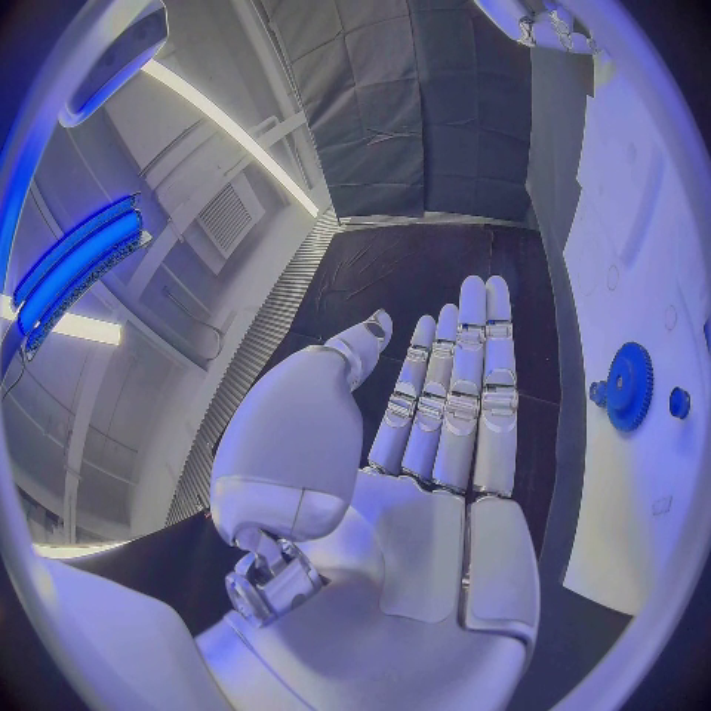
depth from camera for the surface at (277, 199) It's 1.879 m away.
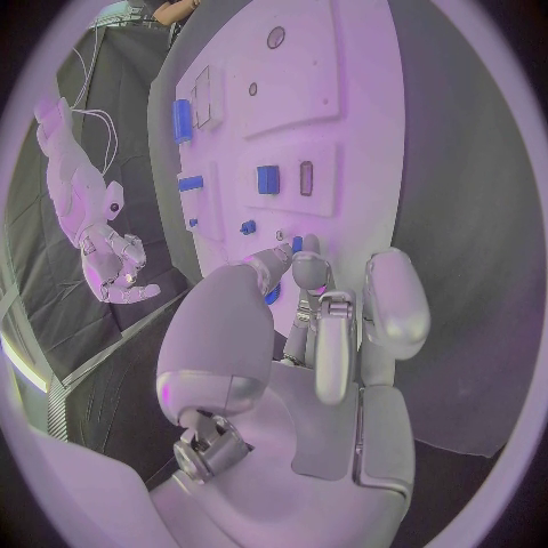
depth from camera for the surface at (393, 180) It's 0.089 m away.
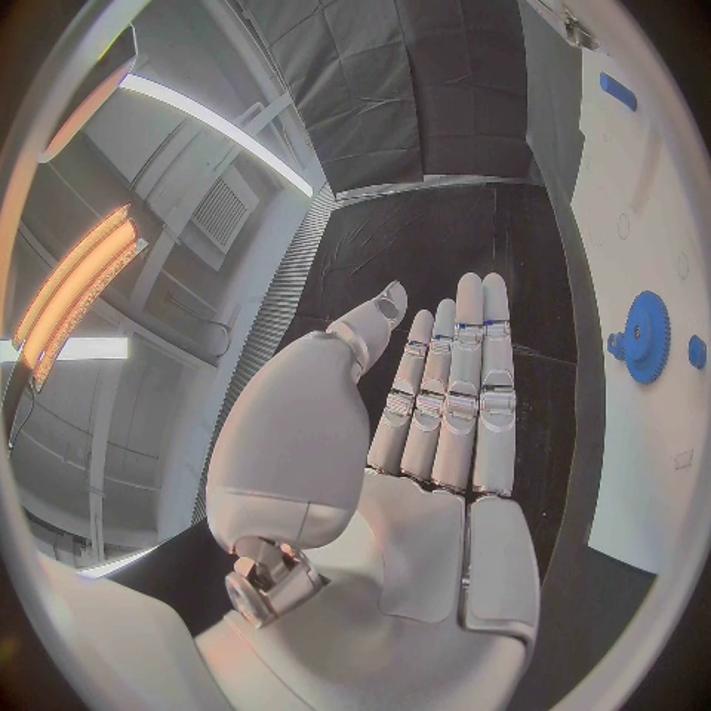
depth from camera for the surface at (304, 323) It's 1.201 m away.
